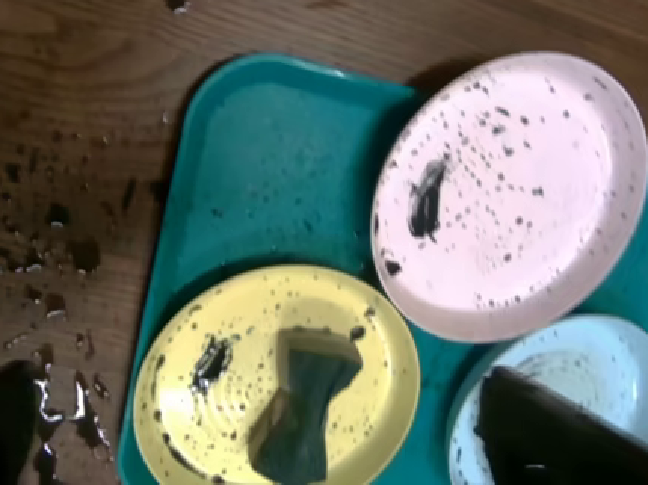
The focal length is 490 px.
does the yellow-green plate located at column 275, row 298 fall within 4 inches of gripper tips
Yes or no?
No.
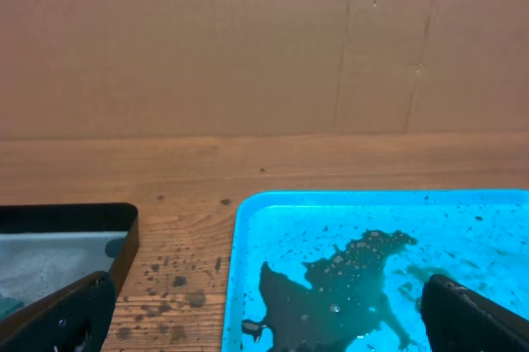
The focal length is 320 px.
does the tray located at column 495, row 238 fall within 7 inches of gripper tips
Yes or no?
No.
